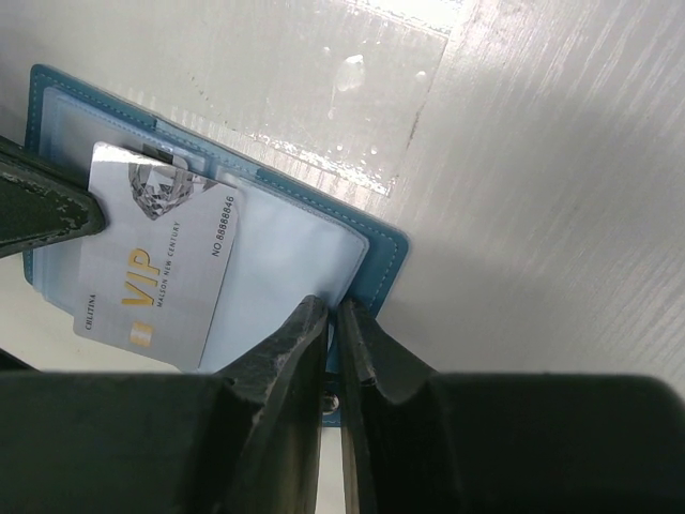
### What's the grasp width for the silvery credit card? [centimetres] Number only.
6

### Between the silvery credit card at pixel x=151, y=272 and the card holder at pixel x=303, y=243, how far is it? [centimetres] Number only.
6

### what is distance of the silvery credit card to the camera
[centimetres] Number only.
16

